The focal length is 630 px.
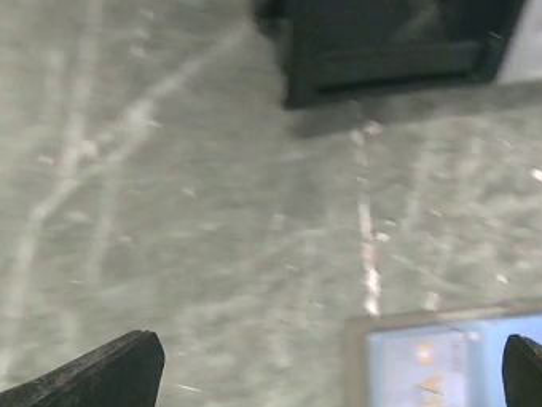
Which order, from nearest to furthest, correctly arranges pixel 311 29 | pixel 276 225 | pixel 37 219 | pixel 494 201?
pixel 311 29 → pixel 37 219 → pixel 276 225 → pixel 494 201

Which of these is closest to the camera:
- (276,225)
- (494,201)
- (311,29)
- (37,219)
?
(311,29)

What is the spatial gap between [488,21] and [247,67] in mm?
125

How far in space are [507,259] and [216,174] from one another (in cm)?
17.8

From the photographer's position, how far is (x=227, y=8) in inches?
13.10

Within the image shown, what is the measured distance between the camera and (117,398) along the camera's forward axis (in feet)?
0.41

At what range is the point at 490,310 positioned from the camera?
35.1 centimetres

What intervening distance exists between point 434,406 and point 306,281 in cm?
10.0

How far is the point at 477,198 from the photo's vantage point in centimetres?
35.7

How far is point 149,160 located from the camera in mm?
317

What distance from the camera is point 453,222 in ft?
1.15

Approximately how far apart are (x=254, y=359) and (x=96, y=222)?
4.02 inches

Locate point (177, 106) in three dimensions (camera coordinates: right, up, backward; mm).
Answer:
(-45, 47, -322)

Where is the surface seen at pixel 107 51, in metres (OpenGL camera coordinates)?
(-0.076, 0.071, -0.317)

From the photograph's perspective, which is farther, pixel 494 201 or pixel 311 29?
pixel 494 201

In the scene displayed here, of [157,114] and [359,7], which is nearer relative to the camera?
[157,114]

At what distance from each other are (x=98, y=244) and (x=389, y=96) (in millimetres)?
172

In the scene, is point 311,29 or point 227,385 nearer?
point 311,29

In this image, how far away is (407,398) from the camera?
1.070 feet

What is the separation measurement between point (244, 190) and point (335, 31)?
100 millimetres

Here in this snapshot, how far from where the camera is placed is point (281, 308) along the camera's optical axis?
1.065ft

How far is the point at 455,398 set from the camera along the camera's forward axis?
1.090 ft

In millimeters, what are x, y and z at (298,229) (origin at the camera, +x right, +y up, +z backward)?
(15, -14, -331)
